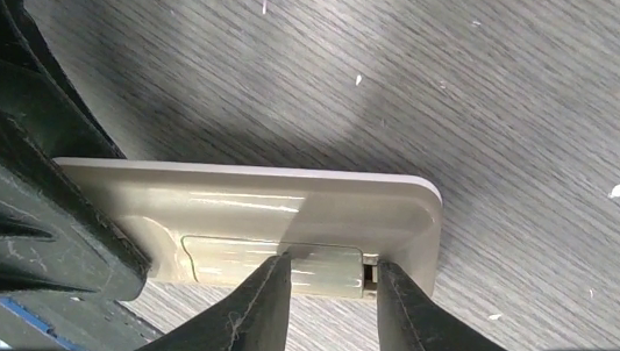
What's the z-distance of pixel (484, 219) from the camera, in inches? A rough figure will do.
about 6 inches
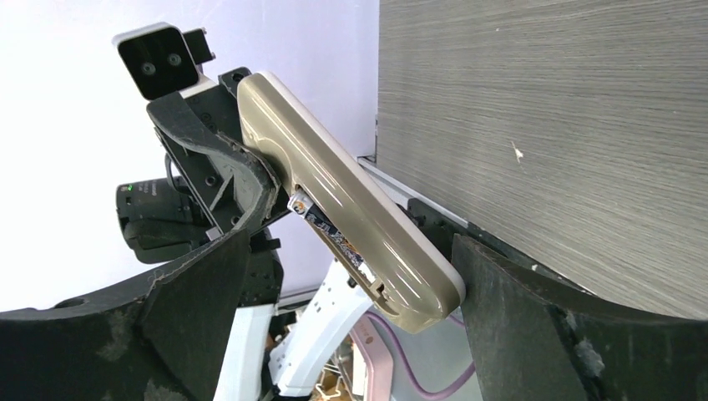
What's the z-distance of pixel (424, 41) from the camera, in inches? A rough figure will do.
about 19 inches
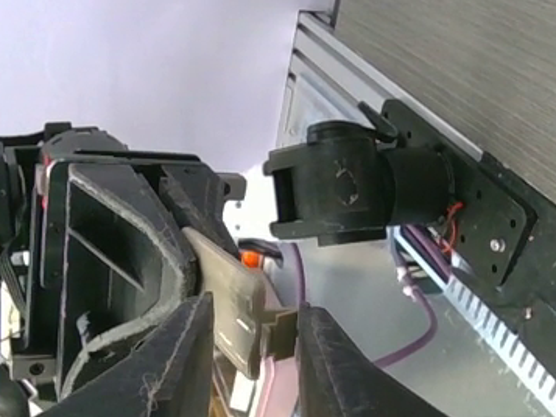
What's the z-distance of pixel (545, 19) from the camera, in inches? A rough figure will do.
about 18 inches
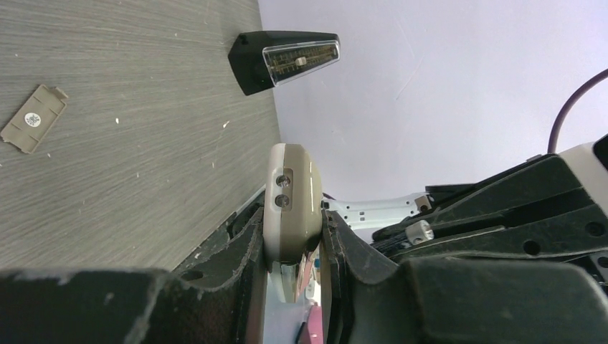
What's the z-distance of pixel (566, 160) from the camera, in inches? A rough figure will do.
about 7 inches
